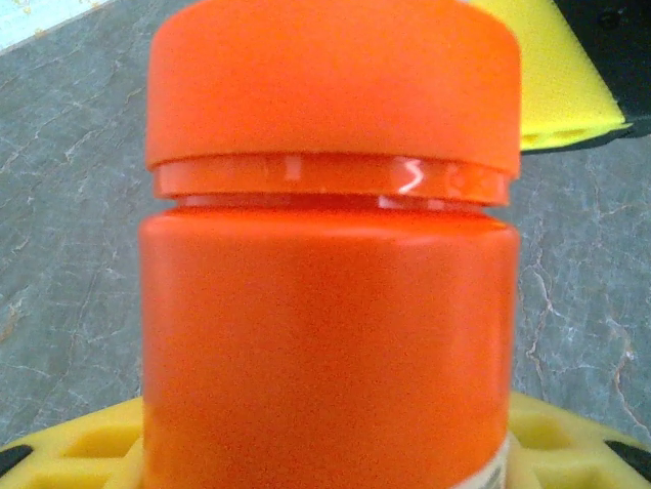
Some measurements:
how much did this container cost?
i can't tell its price from the photo.
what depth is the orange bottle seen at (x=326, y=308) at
roughly 1.8 inches
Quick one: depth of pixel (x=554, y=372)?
roughly 11.8 inches
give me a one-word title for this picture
closeup
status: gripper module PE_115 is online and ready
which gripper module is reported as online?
the module reported online is PE_115.
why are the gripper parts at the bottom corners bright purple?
they aren't purple, they're yellow with some black bits.
